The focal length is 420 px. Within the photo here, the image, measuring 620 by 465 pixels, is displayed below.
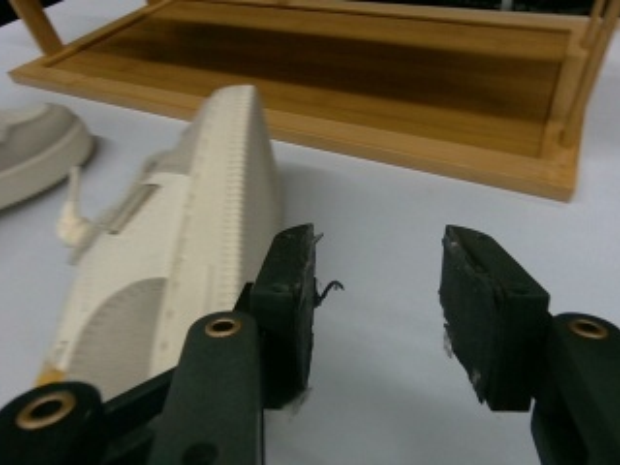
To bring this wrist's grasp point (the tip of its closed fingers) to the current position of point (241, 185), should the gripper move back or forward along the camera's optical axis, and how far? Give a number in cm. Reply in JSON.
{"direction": "forward", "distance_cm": 4.0}

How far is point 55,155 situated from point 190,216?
0.170m

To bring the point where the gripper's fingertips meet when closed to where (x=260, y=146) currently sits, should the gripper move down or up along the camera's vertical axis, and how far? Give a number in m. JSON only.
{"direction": "up", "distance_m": 0.045}

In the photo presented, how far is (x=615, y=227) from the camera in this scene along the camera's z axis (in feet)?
0.644

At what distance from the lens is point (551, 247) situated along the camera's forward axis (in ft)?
0.636

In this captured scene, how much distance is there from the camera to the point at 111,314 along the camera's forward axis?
0.127 m

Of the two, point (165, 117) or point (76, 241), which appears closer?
point (76, 241)

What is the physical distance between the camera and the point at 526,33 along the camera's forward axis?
340mm

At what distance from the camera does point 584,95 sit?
206 mm

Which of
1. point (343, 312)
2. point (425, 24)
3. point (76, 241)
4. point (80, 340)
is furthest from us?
point (425, 24)

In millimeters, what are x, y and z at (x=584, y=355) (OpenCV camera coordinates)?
(41, 18, 59)

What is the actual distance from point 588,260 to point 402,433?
0.390ft

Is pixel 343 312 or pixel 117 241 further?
pixel 343 312

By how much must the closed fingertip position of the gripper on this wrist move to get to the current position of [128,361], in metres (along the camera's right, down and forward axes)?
(-0.068, 0.030, 0.011)

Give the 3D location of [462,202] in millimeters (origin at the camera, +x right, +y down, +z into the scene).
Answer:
(83, -16, 223)

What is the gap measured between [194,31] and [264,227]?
13.06 inches

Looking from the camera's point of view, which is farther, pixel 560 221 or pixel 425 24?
pixel 425 24

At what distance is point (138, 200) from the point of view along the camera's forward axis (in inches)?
6.08

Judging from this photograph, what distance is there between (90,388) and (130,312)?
0.221ft

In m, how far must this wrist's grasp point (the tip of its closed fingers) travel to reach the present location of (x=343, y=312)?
0.081

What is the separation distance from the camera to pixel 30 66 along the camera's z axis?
15.74 inches

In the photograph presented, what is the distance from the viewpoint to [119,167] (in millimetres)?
286

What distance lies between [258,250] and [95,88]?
0.906ft

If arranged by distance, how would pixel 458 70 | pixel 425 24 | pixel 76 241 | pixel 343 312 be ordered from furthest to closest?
pixel 425 24, pixel 458 70, pixel 343 312, pixel 76 241

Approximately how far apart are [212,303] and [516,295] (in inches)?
3.37

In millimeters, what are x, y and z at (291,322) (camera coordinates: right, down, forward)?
(-3, 16, 73)

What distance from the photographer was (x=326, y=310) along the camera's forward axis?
7.41 inches
